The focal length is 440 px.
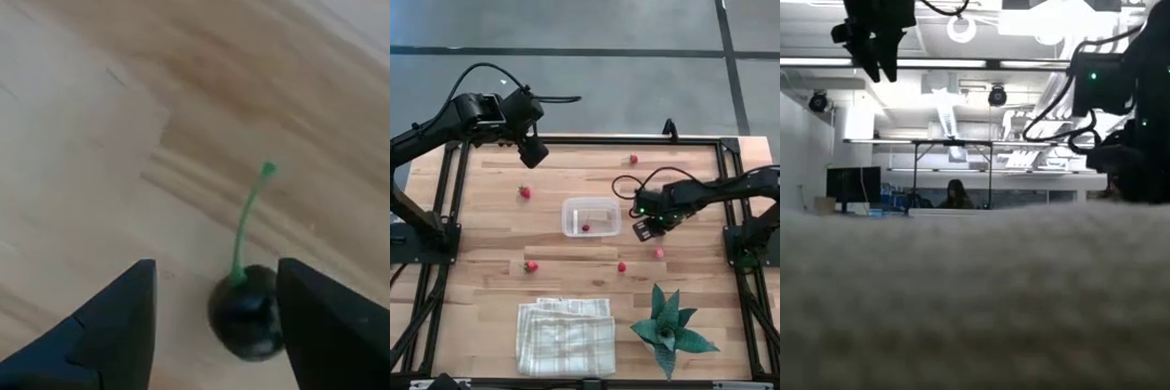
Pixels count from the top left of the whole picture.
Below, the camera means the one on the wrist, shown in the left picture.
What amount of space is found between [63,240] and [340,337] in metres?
0.089

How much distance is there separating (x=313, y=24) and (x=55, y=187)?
8.5cm

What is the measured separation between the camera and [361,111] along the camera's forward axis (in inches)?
4.84

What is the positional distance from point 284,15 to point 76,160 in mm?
69

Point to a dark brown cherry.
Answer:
[247, 317]

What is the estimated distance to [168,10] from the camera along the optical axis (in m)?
0.117

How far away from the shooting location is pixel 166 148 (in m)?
0.126

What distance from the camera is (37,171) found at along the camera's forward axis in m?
0.128

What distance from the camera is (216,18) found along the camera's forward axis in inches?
4.63

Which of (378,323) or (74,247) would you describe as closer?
(378,323)

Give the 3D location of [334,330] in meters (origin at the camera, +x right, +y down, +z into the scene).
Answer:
(0.023, 0.023, 0.074)

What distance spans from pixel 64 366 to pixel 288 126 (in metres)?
0.090

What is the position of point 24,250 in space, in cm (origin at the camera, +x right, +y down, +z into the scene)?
(-5.2, 1.7, 13.4)

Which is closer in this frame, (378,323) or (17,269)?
(378,323)

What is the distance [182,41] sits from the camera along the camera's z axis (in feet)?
0.391

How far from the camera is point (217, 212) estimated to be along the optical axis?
0.130 metres

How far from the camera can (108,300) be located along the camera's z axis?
0.079m
